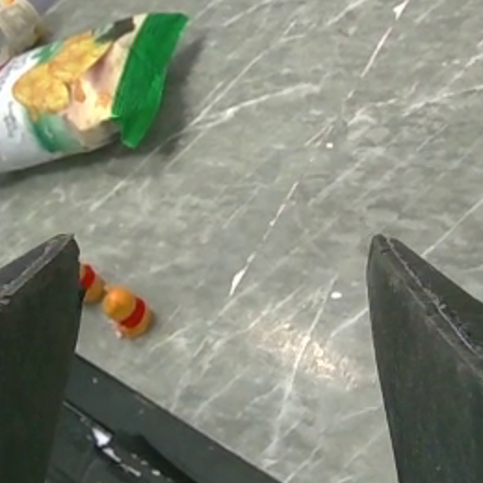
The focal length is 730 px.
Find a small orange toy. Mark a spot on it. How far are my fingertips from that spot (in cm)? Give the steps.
Where the fingertips would meet: at (222, 254), depth ≈ 14.9 cm
Small orange toy: at (125, 307), depth ≈ 57.9 cm
Ahead = object depth - fingertip depth = 57.9 - 14.9 = 43.0 cm
Right of the fingertips ≈ -9.3 cm
Down from the fingertips ≈ 9.6 cm
Distance = sqrt(ahead^2 + right^2 + down^2) = sqrt(43.0^2 + (-9.3)^2 + 9.6^2) = 45.0 cm
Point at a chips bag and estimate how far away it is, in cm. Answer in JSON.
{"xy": [88, 91], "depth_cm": 68.4}
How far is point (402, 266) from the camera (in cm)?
12.1
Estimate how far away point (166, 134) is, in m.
0.732
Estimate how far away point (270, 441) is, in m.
0.504
